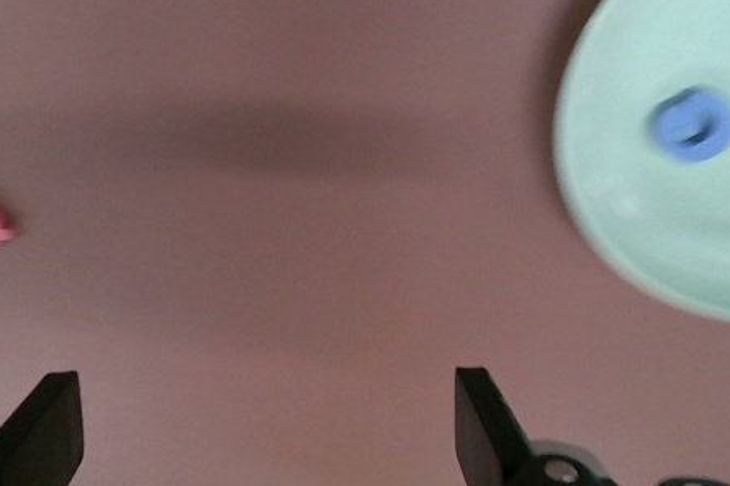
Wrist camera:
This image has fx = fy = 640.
How much farther forward along the gripper's axis is the green plate at pixel <722, 7> than the fingertips (millimeters)? -> around 104 mm
Tell me how to nudge the arm so it's aiming right at the green plate at pixel <722, 7>. Measure in millimeters. -> 181 mm to the right and 107 mm up
